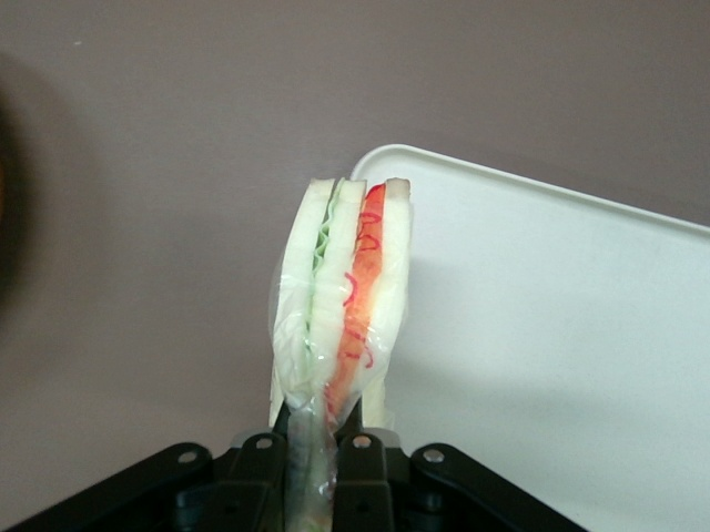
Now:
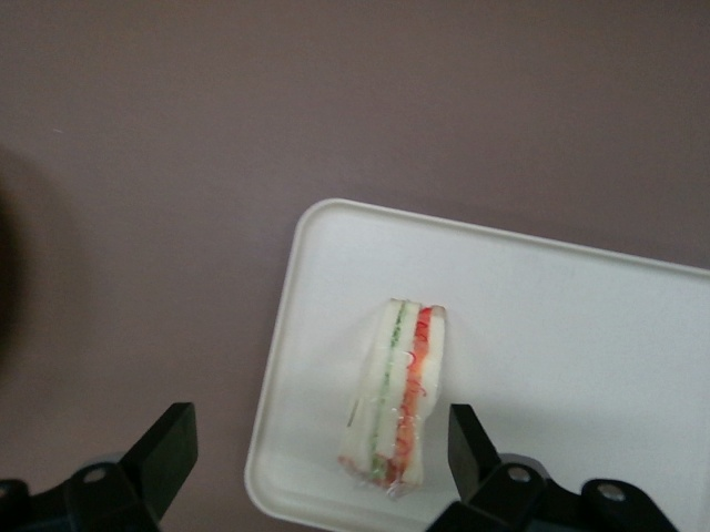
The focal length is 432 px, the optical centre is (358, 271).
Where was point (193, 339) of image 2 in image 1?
[224, 293]
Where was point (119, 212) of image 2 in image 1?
[145, 143]
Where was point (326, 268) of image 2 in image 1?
hidden
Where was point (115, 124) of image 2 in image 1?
[144, 40]
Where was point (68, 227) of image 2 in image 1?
[85, 157]
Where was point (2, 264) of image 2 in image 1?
[9, 194]
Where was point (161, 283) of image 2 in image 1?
[190, 227]
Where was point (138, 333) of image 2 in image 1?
[162, 282]
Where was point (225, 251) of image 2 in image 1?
[265, 196]
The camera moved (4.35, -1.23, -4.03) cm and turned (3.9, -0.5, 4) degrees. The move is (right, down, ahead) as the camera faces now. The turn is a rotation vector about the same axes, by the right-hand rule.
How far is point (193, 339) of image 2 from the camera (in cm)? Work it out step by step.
Match in image 1: (224, 293)
Lens distortion: small
Corrected for the turn = (224, 293) rotated by (-3.9, 0.5, -4) degrees = (230, 332)
Shift in x = 230 - 193 = 37 px
Pixels from centre = 230 - 358 = -128 px
Depth = (focal length * move right - pixels from centre * move ahead) / shift = (432 * 4.35 - (-128) * (-4.03)) / 37 = (1879.2 - 515.84) / 37 = 1363.36 / 37 = 36.8 cm
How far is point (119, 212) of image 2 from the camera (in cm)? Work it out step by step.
Match in image 1: (145, 143)
Lens distortion: small
Corrected for the turn = (145, 143) rotated by (-3.9, 0.5, -4) degrees = (146, 189)
Shift in x = 146 - 119 = 27 px
Pixels from centre = 146 - 358 = -212 px
Depth = (focal length * move right - pixels from centre * move ahead) / shift = (432 * 4.35 - (-212) * (-4.03)) / 27 = (1879.2 - 854.36) / 27 = 1024.84 / 27 = 38.0 cm
